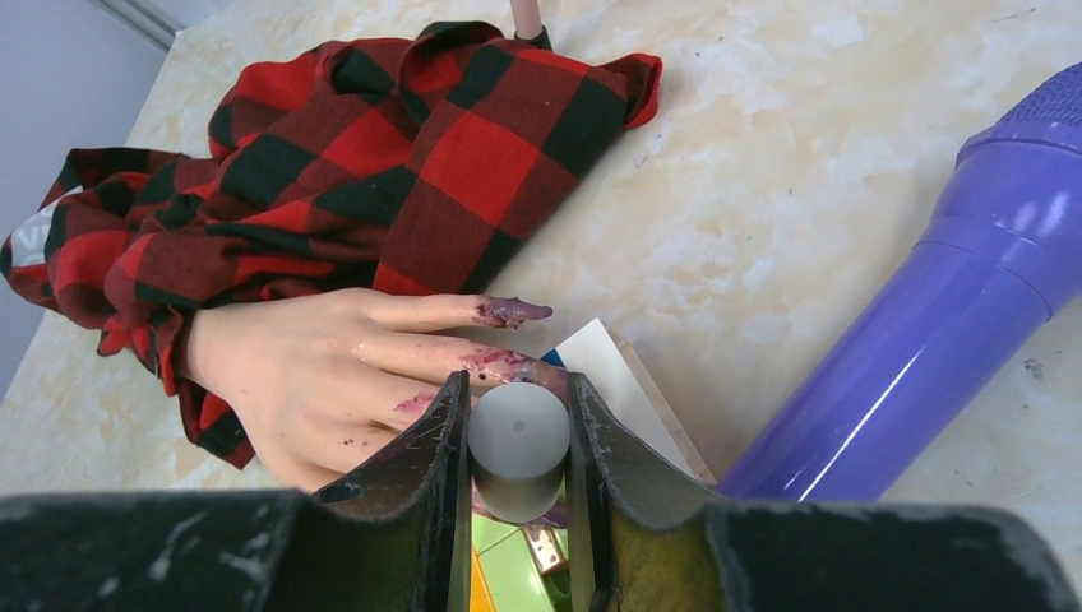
Q1. If a laser pointer's dot moved from the purple toy microphone to the stubby white brush cap seen at (512, 430) on a screen displaying this picture, would it travel right or left?
A1. Left.

Q2. Would moving the stubby white brush cap seen at (512, 430) a bit to the right, as the camera sees it, bring it sideways closer to the purple toy microphone?
A2. Yes.

